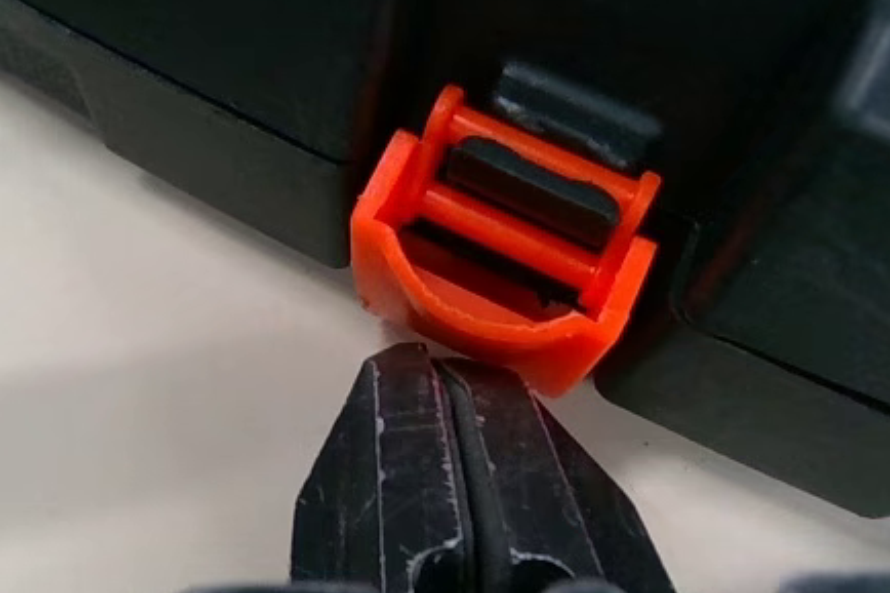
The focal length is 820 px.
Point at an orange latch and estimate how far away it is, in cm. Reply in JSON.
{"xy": [464, 265], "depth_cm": 8.9}
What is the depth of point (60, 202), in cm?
11.8
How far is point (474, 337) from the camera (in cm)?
8.3
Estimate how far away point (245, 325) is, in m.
0.111
